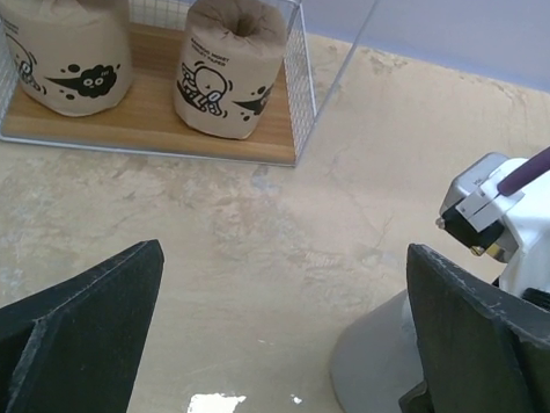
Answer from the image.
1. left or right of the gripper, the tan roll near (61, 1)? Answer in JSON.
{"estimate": "left"}
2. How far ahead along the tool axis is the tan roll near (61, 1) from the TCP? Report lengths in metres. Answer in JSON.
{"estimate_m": 0.269}
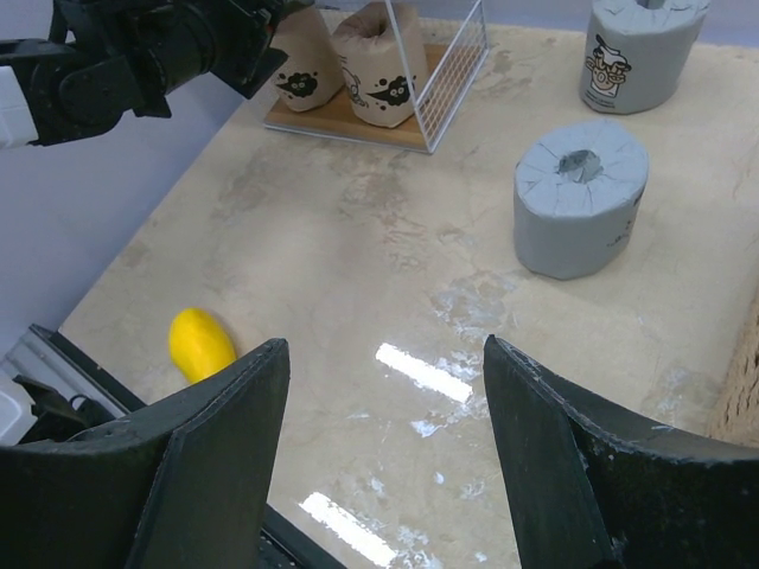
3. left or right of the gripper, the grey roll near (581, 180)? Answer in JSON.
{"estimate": "right"}
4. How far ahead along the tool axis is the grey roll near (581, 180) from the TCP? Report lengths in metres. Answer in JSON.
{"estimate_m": 0.250}
